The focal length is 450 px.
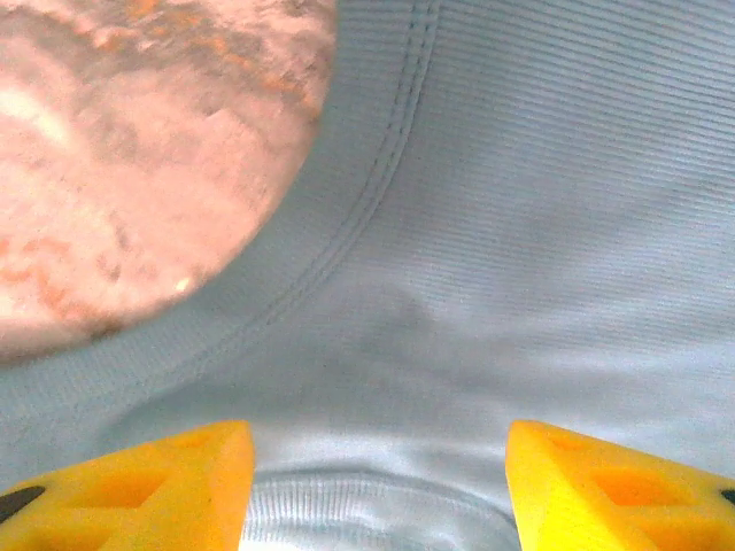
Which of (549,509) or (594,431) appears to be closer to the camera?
(549,509)

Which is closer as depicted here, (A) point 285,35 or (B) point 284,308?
(A) point 285,35

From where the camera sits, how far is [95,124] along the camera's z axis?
0.099 m

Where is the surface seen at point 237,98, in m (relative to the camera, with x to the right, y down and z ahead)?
(-0.030, -0.039, 0.098)

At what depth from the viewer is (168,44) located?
0.093 meters

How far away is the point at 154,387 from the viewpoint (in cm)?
12.8

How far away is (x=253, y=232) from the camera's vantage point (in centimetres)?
11.1

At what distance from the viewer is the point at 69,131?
0.100 meters

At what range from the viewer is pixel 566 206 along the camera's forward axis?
0.362ft

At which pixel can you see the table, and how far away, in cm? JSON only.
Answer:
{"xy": [128, 149], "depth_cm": 10.2}

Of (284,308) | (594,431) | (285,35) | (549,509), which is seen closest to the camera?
(549,509)

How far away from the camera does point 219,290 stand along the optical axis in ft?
0.385

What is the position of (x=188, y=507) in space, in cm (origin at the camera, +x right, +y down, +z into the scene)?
(-2.6, 3.3, 6.4)

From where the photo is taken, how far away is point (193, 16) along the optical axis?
9.1 cm

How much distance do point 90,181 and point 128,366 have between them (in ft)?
0.169

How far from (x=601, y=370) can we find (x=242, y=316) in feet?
0.341

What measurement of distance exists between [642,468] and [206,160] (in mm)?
104
